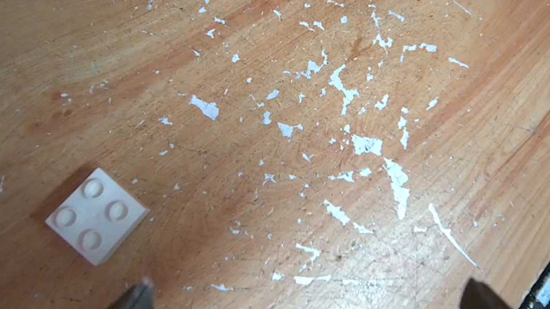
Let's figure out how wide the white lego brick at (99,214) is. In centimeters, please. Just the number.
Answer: 3.3
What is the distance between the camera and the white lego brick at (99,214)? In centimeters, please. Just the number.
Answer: 17.3
